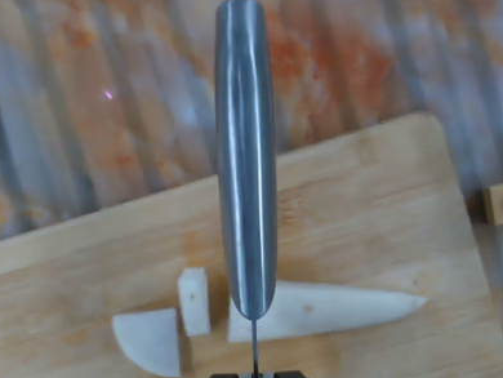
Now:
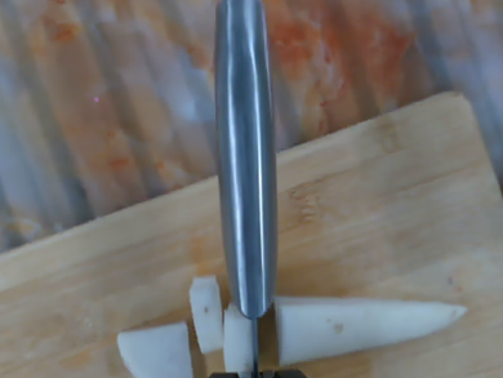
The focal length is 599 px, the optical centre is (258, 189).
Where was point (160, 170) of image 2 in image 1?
[161, 169]
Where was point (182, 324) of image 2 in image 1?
[172, 310]
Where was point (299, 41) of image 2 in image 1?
[291, 59]
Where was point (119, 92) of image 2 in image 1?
[127, 97]
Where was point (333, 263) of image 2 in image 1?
[311, 261]
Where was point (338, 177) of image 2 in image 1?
[319, 184]
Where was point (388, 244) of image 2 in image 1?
[361, 247]
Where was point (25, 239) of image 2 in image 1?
[36, 225]
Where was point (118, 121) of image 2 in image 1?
[124, 123]
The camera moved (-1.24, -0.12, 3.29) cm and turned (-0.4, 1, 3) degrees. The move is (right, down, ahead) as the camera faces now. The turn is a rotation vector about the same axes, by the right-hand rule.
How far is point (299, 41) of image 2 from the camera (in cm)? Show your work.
In image 1: (291, 59)
Lens distortion: small
With the camera's turn undone = (291, 59) rotated by (0.4, -1, -3) degrees = (274, 53)
Shift in x = 274 - 299 = -25 px
Pixels from centre = 274 - 258 = 16 px
Depth = (focal length × move right - pixels from centre × move ahead) / shift = (599 × (-1.24) - 16 × 3.29) / (-25) = (-742.76 - 52.64) / (-25) = -795.4 / (-25) = 31.8 cm
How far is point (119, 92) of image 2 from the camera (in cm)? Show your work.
In image 1: (127, 97)
Lens distortion: small
With the camera's turn undone = (127, 97) rotated by (0.4, -1, -3) degrees = (111, 100)
Shift in x = 111 - 119 = -8 px, too small to triangulate
Depth ≈ 32.0 cm
